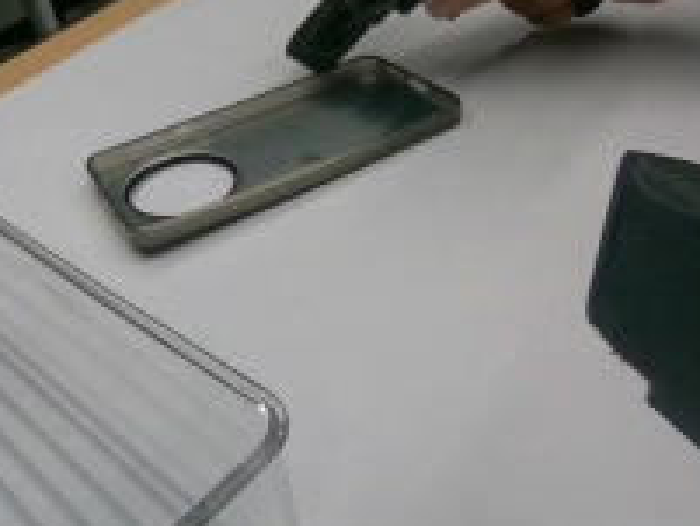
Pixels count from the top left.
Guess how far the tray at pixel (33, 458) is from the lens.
About 23.1 centimeters.

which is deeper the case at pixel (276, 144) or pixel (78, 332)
The case at pixel (276, 144).

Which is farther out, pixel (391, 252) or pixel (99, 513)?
Pixel (391, 252).

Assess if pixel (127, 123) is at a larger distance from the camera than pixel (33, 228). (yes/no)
Yes.

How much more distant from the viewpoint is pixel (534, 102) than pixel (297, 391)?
About 12.4 centimeters.

